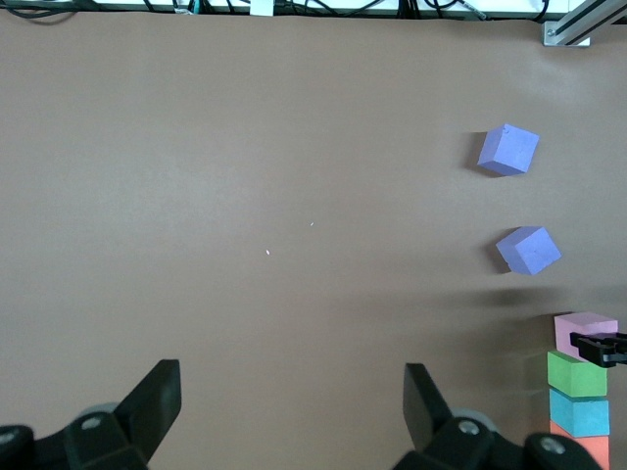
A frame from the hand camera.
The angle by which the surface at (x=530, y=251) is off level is 1°.
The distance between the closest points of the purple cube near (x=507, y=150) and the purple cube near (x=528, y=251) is 8.7 centimetres.
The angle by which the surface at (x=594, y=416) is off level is 1°.
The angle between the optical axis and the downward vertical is 2°.
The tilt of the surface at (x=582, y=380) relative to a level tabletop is 1°.
